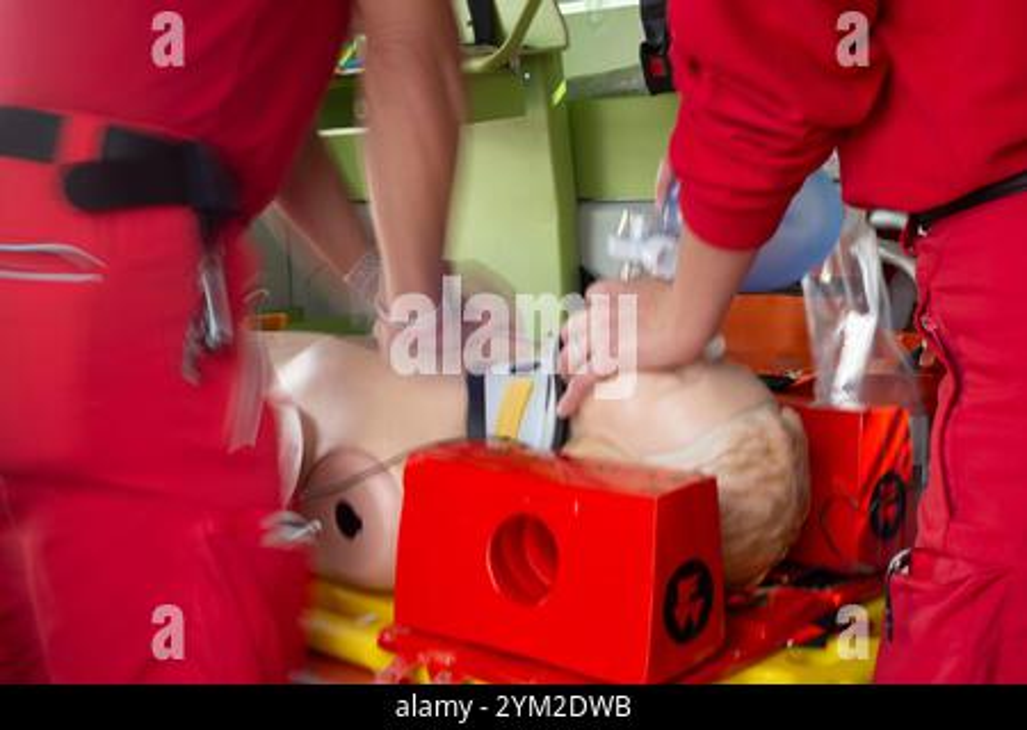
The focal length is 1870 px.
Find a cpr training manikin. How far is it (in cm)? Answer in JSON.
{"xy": [430, 411], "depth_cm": 152.2}
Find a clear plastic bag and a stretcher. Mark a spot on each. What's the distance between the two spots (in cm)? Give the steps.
Clear plastic bag: at (856, 327), depth ≈ 189.4 cm
Stretcher: at (745, 655), depth ≈ 139.8 cm
Offset across the image ≈ 31.0 cm
Depth offset = 189.4 - 139.8 = 49.6 cm
Straight-line distance = sqrt(offset across the image^2 + depth offset^2) = sqrt(31.0^2 + 49.6^2) = 58.5 cm
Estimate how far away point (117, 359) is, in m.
1.156
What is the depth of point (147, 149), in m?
1.148
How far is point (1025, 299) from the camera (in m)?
1.175
